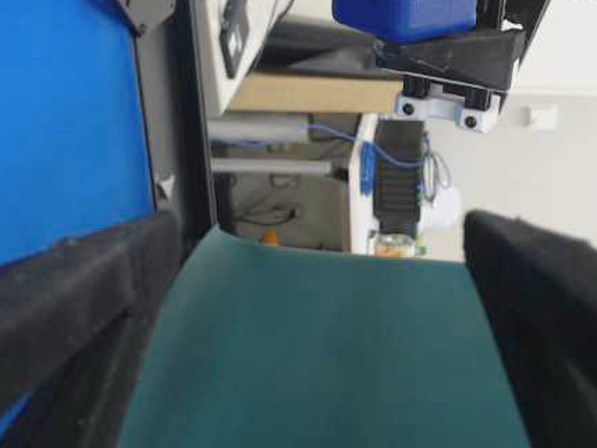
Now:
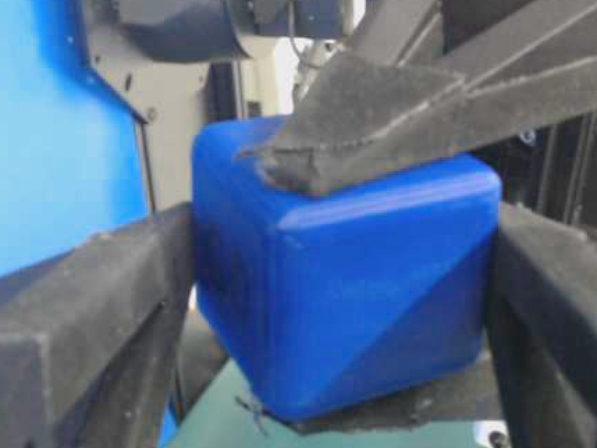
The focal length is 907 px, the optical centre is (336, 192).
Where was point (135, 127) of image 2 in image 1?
[130, 39]
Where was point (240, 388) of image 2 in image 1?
[206, 269]
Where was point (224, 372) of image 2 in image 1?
[192, 258]
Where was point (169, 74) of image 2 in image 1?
out of view
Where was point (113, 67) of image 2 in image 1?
out of view
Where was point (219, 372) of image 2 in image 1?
[187, 258]
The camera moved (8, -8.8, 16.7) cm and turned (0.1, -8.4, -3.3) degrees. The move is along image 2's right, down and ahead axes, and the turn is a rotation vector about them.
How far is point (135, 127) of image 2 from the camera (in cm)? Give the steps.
In image 1: (130, 39)
Lens distortion: small
Corrected for the turn = (130, 39) rotated by (-0.1, 8.4, 3.3) degrees = (275, 36)
Parallax in x = 275 - 135 = 140 px
Pixels from centre = 275 - 336 = -61 px
Depth = (focal length * move right - pixels from centre * move ahead) / parallax = (907 * 8 - (-61) * 16.7) / 140 = (7256 - (-1018.7)) / 140 = 8274.7 / 140 = 59.1 cm
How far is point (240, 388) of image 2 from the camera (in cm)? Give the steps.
In image 1: (206, 269)
Lens distortion: small
Corrected for the turn = (206, 269) rotated by (-0.1, 8.4, 3.3) degrees = (336, 266)
Parallax in y = 266 - 388 = -122 px
Pixels from centre = 266 - 192 = 74 px
Depth = (focal length * move down - pixels from centre * move ahead) / parallax = (907 * (-8.8) - 74 * 16.7) / (-122) = (-7981.6 - 1235.8) / (-122) = -9217.4 / (-122) = 75.6 cm
